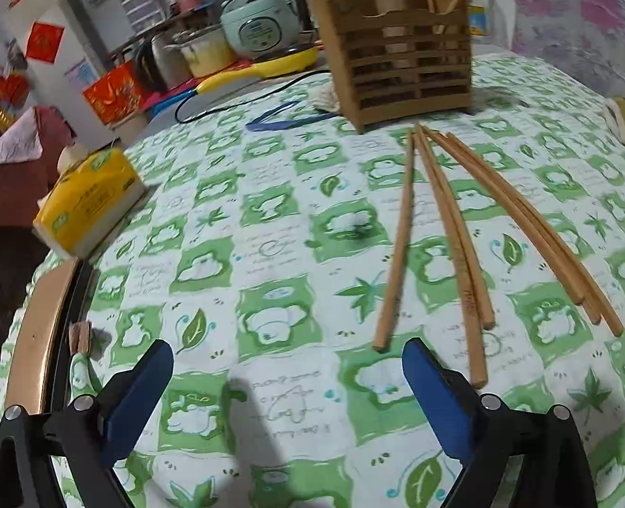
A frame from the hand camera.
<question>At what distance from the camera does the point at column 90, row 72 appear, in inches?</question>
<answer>~52.7 in</answer>
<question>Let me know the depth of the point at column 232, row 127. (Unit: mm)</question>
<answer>~342 mm</answer>
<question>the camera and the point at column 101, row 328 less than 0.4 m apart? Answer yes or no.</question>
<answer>yes</answer>
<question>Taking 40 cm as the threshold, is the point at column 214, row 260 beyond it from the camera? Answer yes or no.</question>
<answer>no</answer>
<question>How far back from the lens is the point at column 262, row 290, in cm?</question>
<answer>~15.8 cm</answer>
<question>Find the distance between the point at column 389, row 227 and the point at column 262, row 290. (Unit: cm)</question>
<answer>~8.4 cm</answer>
